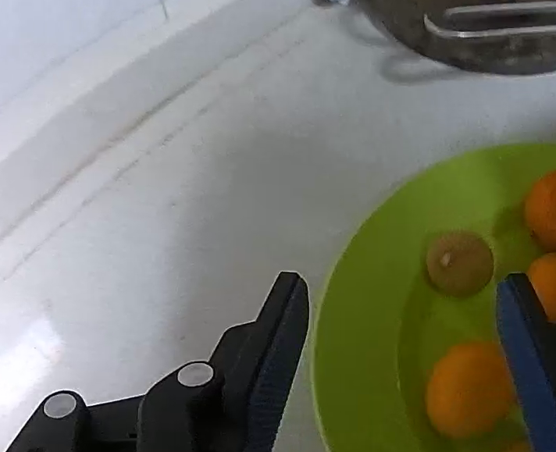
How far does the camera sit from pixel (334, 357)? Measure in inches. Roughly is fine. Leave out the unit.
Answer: 7
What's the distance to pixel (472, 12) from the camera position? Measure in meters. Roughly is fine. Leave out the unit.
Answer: 0.22
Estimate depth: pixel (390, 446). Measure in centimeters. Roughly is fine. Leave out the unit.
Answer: 16
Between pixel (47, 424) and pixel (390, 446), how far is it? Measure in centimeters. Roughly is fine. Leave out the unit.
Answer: 12
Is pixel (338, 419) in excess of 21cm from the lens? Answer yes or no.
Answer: No
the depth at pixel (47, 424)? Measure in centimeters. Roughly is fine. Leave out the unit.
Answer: 8
